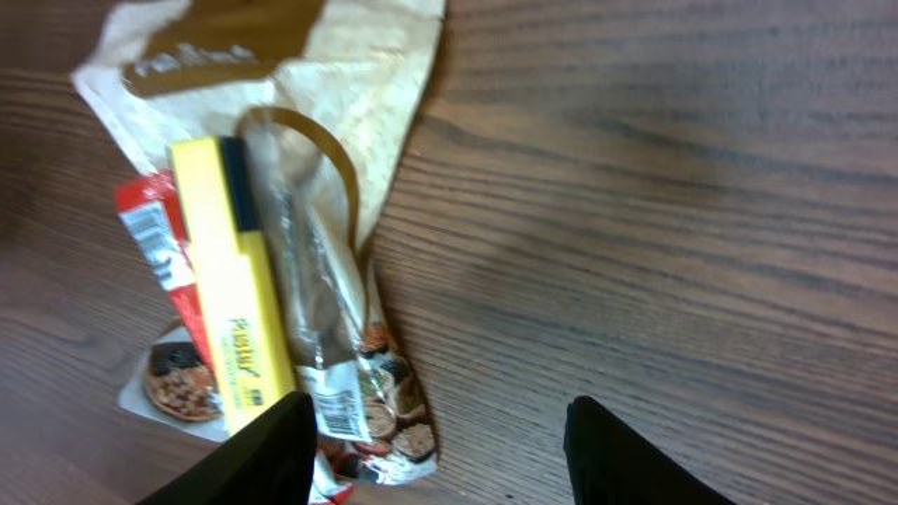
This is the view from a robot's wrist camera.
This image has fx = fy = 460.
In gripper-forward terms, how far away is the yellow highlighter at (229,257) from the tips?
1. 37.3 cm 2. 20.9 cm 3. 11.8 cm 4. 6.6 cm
4
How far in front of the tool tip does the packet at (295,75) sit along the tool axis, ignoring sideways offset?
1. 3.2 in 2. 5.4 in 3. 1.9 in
1
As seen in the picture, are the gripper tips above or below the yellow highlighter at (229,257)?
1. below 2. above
1
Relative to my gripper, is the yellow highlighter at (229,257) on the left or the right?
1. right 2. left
2
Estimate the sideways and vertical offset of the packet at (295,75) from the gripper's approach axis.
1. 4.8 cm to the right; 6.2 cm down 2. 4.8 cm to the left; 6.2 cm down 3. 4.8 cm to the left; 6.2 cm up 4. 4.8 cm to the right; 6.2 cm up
3
